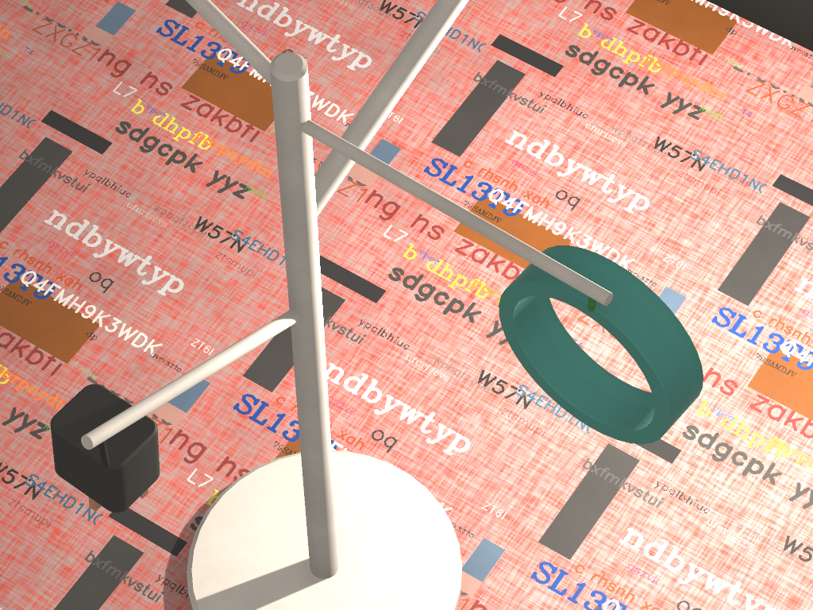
The camera sees the surface at (x=518, y=231) at a depth of 6 feet.
The charger at (x=121, y=448) appears at a camera distance of 4 feet.
The surface at (x=687, y=160) appears at a camera distance of 6 feet.
The distance between the camera and the surface at (x=639, y=383) comes out to 5 feet.
Of the surface at (x=559, y=126) and the surface at (x=653, y=337), the shallower in depth is the surface at (x=653, y=337).
